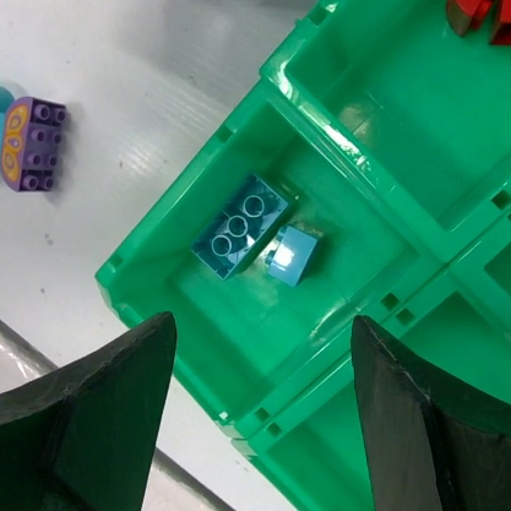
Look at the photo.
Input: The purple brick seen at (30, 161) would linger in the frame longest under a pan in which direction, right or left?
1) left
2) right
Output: 1) left
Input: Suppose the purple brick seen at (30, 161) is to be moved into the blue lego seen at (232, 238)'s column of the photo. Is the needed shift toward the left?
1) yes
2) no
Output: 2) no
